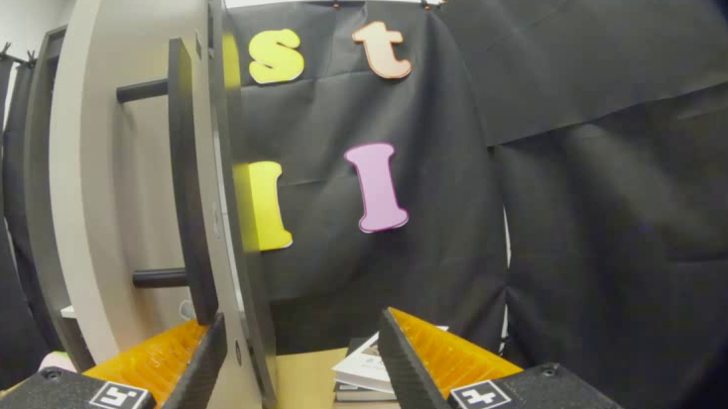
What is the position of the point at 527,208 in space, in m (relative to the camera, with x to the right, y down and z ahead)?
(0.545, 0.019, 0.951)

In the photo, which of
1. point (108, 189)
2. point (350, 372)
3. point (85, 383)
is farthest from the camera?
point (350, 372)

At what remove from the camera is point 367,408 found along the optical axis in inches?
21.48

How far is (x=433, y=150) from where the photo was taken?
1.026m

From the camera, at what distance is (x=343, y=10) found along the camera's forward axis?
40.70 inches

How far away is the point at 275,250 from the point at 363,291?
31.7cm

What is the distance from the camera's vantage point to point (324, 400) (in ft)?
2.003

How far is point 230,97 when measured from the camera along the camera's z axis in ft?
1.489

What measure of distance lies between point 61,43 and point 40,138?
0.238m

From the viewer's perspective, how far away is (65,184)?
0.255 ft

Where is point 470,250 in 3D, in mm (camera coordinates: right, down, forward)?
(371, 176, 1036)

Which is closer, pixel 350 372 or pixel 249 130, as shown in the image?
pixel 350 372

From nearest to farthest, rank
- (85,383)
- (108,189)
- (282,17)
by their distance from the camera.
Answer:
(85,383) → (108,189) → (282,17)

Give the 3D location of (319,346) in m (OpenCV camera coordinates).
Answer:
(-0.124, 0.532, 0.940)

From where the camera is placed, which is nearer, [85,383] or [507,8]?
[85,383]

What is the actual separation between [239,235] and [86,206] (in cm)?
34.1

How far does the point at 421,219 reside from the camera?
3.308 feet

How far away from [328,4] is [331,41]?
0.750 ft

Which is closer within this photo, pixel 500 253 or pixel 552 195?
pixel 552 195

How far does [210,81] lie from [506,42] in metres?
0.930

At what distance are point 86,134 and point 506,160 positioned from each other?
1092 mm

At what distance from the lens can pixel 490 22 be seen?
869mm

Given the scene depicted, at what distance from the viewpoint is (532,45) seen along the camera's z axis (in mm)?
759
